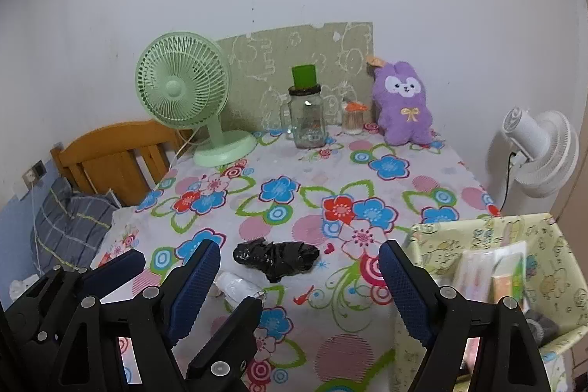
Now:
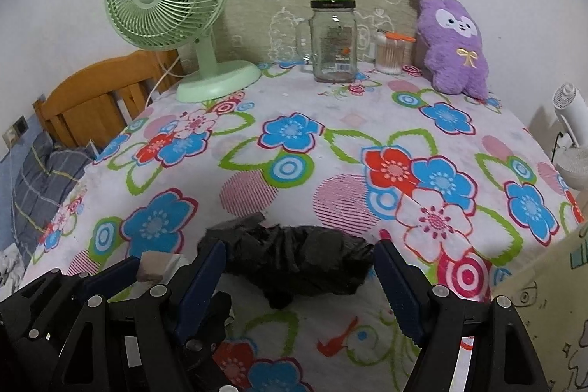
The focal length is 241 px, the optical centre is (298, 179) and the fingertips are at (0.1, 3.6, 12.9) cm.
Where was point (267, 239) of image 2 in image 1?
[267, 247]
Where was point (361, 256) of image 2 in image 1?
[310, 252]
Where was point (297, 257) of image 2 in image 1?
[281, 255]
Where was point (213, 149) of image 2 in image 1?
[230, 203]
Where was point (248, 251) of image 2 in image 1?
[257, 253]
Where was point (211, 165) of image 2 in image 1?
[231, 213]
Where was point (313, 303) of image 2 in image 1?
[291, 279]
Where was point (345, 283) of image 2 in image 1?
[303, 266]
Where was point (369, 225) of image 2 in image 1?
[322, 241]
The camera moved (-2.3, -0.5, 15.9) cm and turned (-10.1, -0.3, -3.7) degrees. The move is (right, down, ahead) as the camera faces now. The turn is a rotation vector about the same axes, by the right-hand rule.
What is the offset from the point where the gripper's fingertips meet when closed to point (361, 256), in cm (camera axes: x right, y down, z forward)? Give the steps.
In image 1: (310, 252)
Lens distortion: too large to triangulate
Depth by eye ~ 12.2 cm
Right of the camera ~ 3.4 cm
Down from the camera ~ 4.1 cm
From the fingertips = (right, down, depth) - fingertips = (3.4, 4.1, 12.2) - (0.1, 3.6, 12.9) = (3.3, 0.5, -0.7) cm
Between the fingers? maybe
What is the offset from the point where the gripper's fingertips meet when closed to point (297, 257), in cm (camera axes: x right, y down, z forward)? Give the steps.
In image 1: (281, 255)
Lens distortion: small
Corrected for the turn = (281, 255) rotated by (10.1, 0.3, 3.7) degrees = (280, 209)
Shift in y = 209 - 257 = -48 px
Pixels from centre = 209 - 179 = 30 px
Depth = (focal length * move down - pixels from centre * move ahead) / shift = (241 * (-0.5) - 30 * 15.9) / (-48) = (-120.5 - 477) / (-48) = -597.5 / (-48) = 12.4 cm
Right of the camera = (x - centre x) * depth / focal length = (297 - 298) * 12.4 / 241 = -0.1 cm
Down from the camera = (y - centre y) * depth / focal length = (257 - 179) * 12.4 / 241 = 4.0 cm
From the fingertips = (right, down, depth) - fingertips = (-0.1, 4.0, 12.4) - (0.1, 3.6, 12.9) = (-0.2, 0.4, -0.5) cm
Between the fingers? yes
